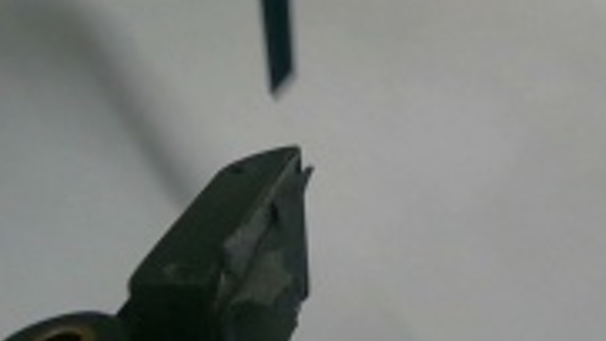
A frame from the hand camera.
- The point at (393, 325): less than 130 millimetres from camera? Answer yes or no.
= No.
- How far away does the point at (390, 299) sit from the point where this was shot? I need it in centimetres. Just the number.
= 18.8
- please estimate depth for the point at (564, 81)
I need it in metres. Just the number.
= 0.227
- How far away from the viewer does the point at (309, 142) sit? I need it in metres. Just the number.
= 0.227
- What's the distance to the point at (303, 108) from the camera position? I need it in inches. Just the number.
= 9.3
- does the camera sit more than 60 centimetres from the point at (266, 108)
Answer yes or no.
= No.
